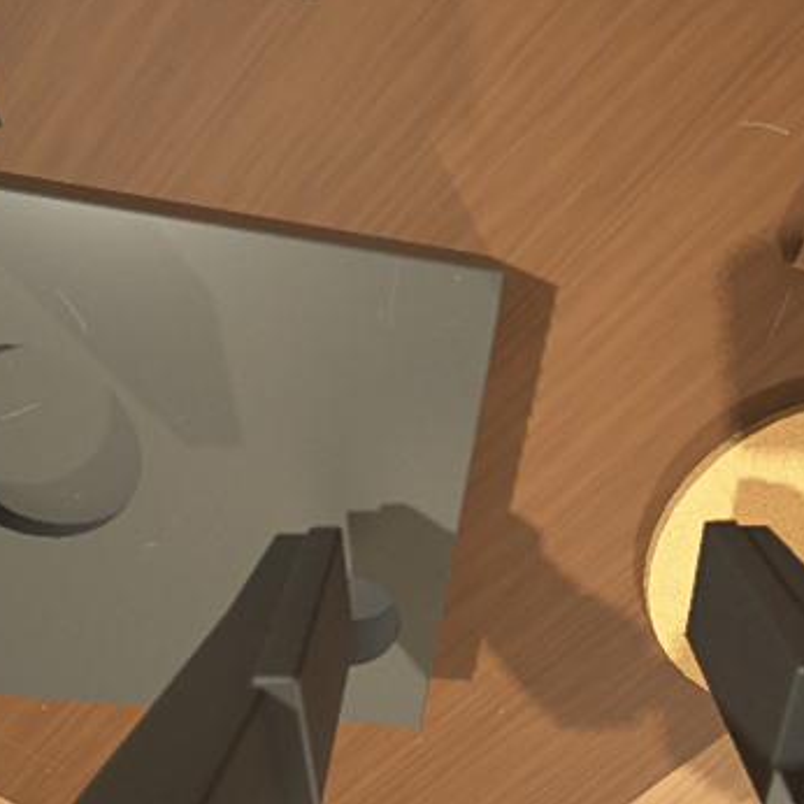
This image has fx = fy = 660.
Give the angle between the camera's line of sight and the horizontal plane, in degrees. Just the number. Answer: 72
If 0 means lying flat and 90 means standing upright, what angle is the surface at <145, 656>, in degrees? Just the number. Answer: 0
